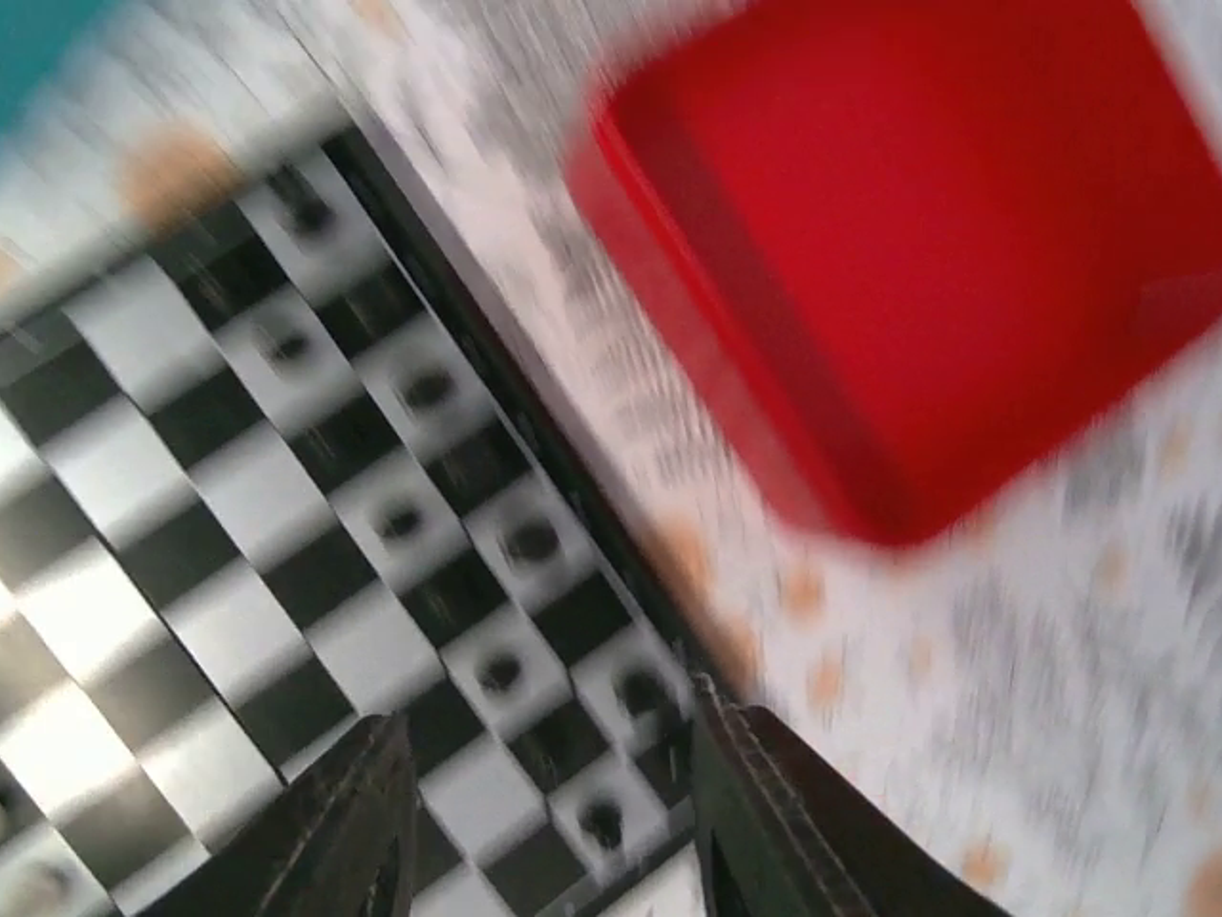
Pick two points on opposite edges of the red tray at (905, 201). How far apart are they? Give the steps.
Actual span: about 19.2 cm
Edge pixels: (683, 365), (1162, 58)
Span in pixels = sqrt((1162 - 683)^2 + (365 - 58)^2) = 569 px
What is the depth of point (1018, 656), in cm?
33.9
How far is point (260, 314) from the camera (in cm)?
27.4
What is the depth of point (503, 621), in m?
0.287
